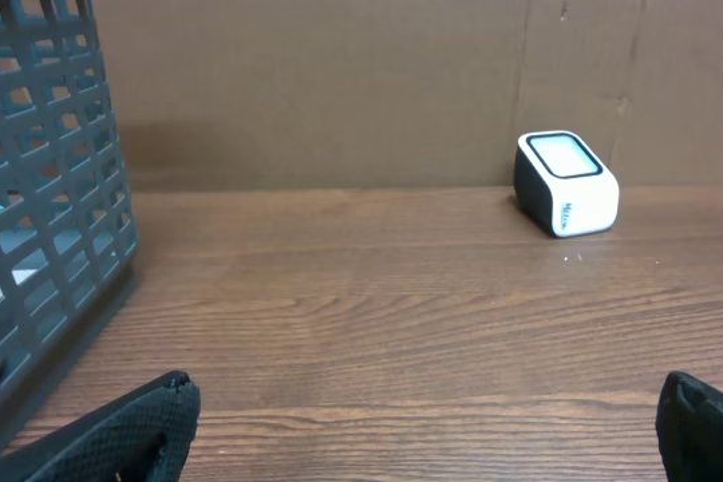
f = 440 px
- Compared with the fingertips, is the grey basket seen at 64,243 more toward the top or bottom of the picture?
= top
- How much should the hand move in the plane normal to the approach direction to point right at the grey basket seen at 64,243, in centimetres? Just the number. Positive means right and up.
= (-24.8, -6.0)
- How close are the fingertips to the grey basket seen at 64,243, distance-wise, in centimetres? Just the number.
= 32.2
